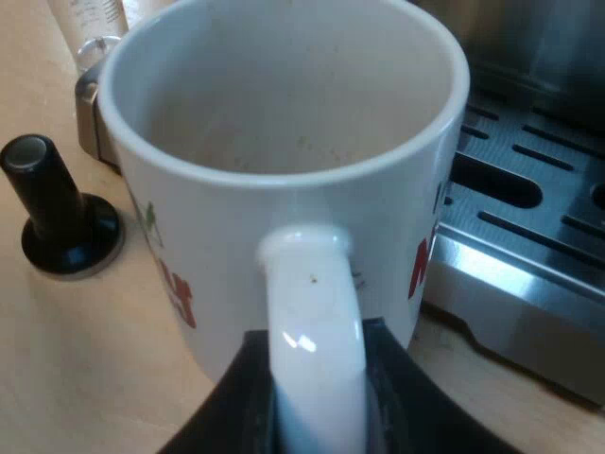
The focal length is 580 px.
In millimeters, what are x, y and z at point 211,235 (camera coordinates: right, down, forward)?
(-20, -1, 116)

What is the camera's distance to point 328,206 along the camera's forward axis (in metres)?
0.11

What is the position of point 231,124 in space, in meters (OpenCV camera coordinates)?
(-0.024, -0.034, 0.173)

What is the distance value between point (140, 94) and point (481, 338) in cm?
19.2

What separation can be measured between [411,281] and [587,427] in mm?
161

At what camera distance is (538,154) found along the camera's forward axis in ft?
0.93

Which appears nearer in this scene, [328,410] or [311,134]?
[328,410]

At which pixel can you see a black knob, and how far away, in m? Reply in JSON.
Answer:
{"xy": [57, 213], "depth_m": 0.281}

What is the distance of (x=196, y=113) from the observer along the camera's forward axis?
0.526ft

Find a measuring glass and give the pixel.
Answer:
(93, 19)

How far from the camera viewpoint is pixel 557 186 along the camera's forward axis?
10.59 inches

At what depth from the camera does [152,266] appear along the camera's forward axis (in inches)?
12.14

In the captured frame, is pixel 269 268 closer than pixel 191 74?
Yes

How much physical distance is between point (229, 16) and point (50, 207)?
16.6 centimetres

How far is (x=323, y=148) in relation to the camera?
18.4 centimetres

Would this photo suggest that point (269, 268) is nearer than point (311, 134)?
Yes

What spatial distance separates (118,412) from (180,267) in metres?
0.16

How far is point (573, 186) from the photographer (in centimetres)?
26.9

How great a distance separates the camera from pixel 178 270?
0.438 ft
